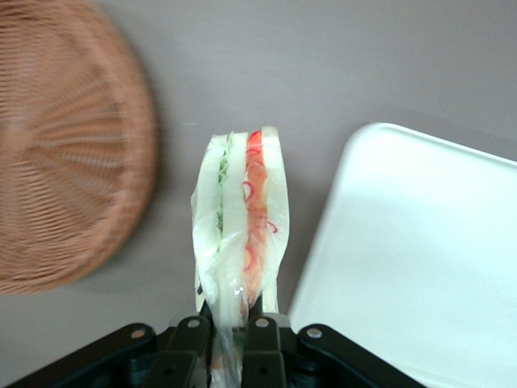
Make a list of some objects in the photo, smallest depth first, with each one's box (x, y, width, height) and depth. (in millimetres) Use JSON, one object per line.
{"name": "brown wicker basket", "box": [0, 0, 156, 293], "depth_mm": 303}
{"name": "white tray", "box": [290, 124, 227, 263], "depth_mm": 324}

